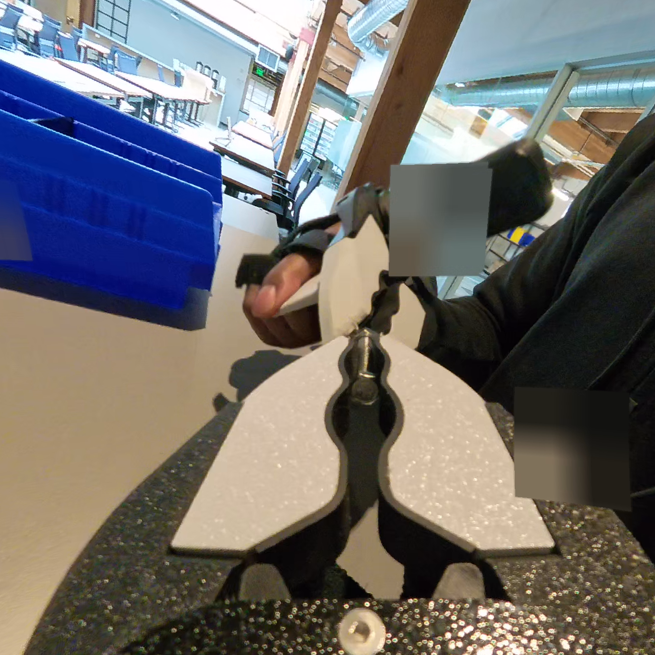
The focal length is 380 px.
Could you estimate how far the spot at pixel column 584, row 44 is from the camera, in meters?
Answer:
2.559
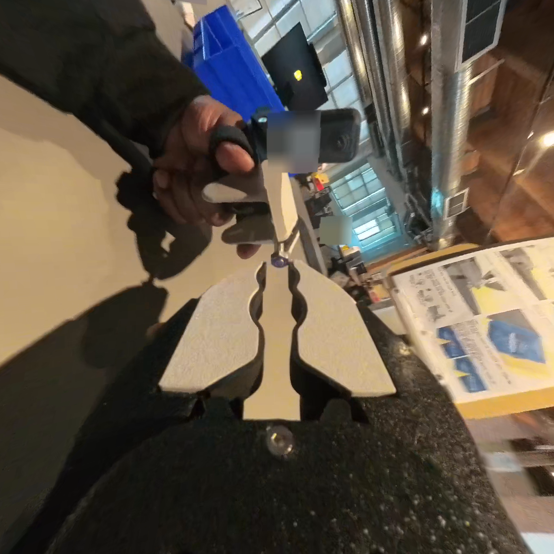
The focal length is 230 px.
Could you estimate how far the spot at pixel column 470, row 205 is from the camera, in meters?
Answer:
4.256
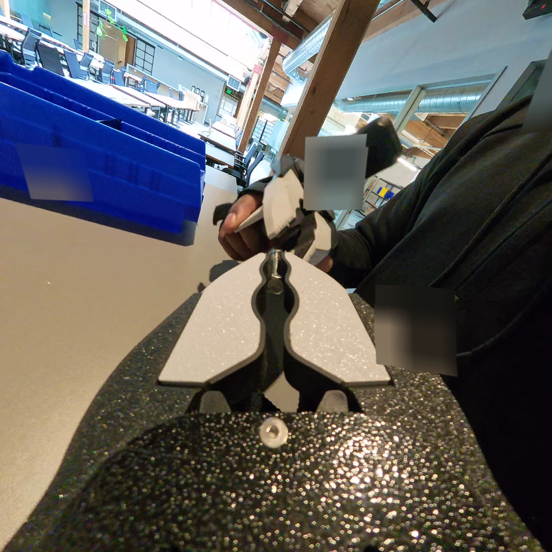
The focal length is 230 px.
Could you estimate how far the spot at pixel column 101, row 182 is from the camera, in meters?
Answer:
0.271
